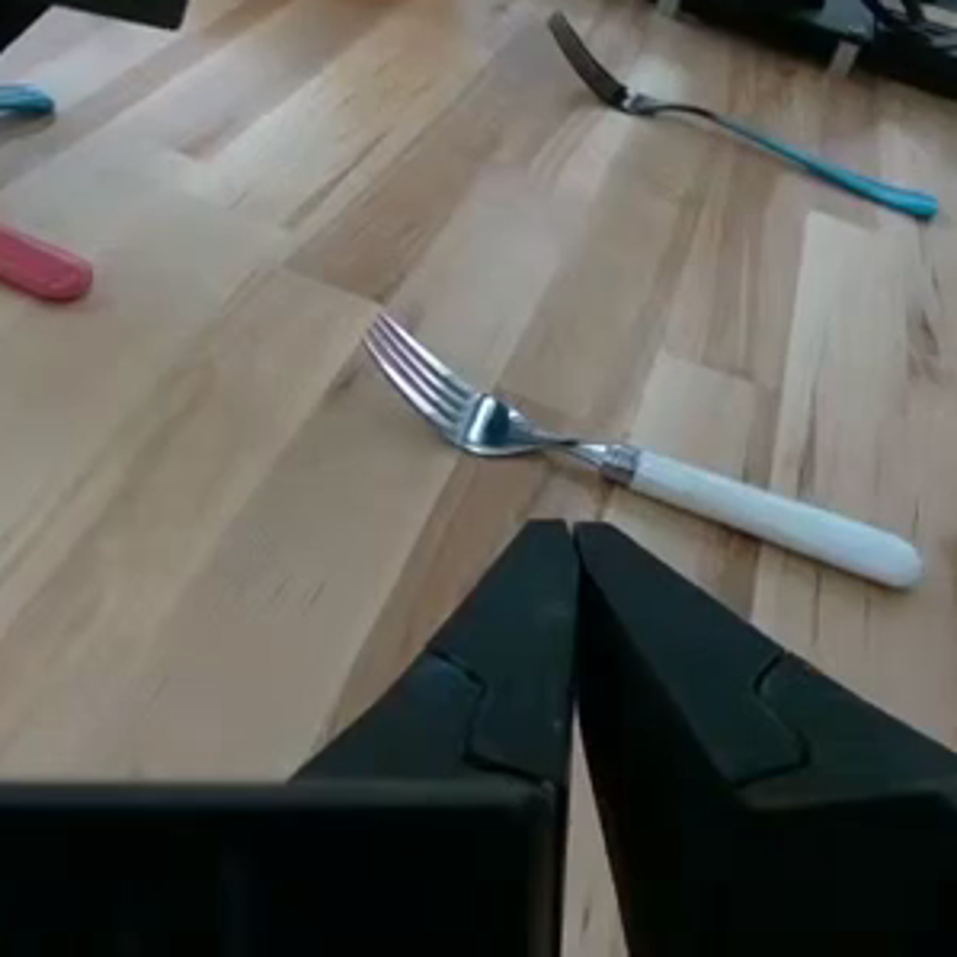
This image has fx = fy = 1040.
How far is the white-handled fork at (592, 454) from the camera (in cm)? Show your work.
True size ≈ 16.6 cm
Edges: (372, 360), (901, 588)
Apparent size = √((901 - 372)² + (588 - 360)²) = 576 px
Depth = focal length × true size / apparent size = 1040 × 16.6 / 576 = 30.0 cm
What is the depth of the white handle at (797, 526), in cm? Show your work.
True size ≈ 8.4 cm
Edges: (635, 468), (921, 571)
Apparent size = √((921 - 635)² + (571 - 468)²) = 304 px
Depth = focal length × true size / apparent size = 1040 × 8.4 / 304 = 28.7 cm
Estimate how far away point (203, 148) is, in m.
0.39
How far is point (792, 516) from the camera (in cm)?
29.2
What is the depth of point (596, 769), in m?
0.09
